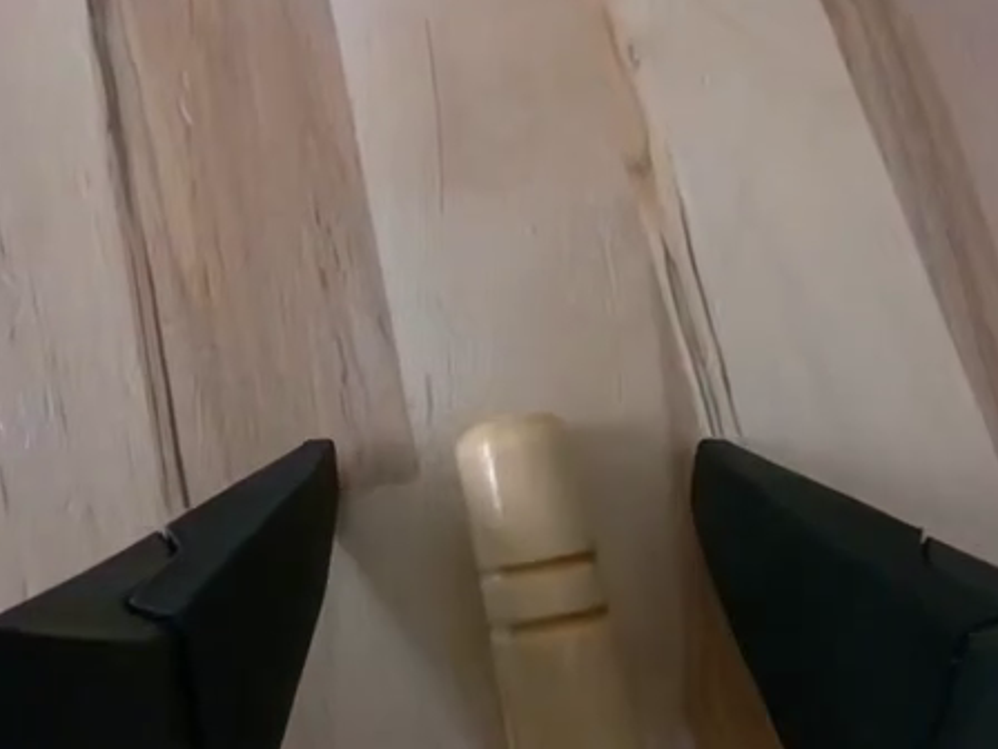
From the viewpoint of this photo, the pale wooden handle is 9.3 centimeters away.
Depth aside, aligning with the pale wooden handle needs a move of 0.0 centimeters right and 0.4 centimeters down.
